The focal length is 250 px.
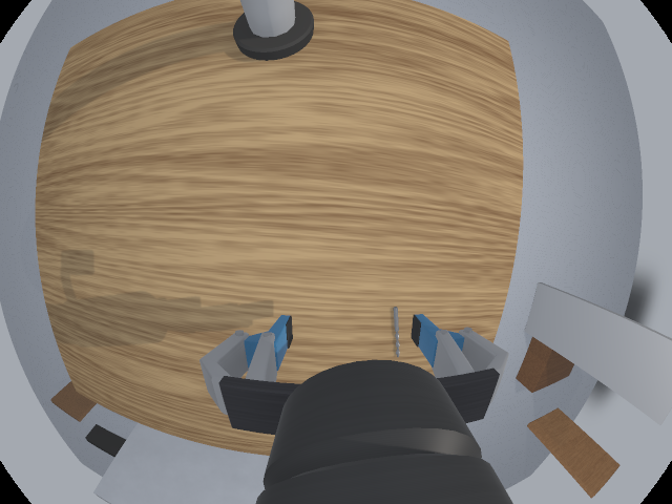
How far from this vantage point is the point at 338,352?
0.266 m

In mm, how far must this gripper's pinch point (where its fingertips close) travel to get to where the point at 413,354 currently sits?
172

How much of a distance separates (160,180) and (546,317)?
2.007 metres

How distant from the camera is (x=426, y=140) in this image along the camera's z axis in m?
0.233

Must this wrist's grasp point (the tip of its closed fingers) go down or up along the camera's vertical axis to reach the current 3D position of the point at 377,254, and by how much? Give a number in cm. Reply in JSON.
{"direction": "up", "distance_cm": 4.5}

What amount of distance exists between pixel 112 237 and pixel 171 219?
0.102 m

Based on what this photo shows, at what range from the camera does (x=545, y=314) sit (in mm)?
1236

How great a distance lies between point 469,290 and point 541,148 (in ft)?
5.738

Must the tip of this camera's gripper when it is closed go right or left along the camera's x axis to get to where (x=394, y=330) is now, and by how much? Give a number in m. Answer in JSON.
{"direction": "right", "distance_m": 0.056}

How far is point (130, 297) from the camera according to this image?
23.2 centimetres

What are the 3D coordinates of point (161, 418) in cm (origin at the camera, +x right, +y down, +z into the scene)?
(-29.0, 27.6, 26.8)

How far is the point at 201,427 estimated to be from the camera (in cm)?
27.5

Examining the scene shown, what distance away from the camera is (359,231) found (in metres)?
0.244

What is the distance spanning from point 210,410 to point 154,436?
19.21 inches

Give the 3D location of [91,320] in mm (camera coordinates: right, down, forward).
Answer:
(-370, 104, 230)

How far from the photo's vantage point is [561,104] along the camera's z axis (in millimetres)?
1140

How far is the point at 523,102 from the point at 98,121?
2052mm

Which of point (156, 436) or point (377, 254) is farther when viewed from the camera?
point (156, 436)

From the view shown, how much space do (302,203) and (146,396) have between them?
1.260ft

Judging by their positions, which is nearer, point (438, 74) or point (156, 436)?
point (438, 74)

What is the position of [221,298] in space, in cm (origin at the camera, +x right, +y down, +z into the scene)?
(-12.4, 5.1, 24.3)

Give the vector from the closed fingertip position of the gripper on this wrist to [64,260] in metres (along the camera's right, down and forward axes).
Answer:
(-0.427, -0.034, 0.061)

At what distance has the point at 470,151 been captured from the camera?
23.9cm

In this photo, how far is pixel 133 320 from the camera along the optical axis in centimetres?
23.7
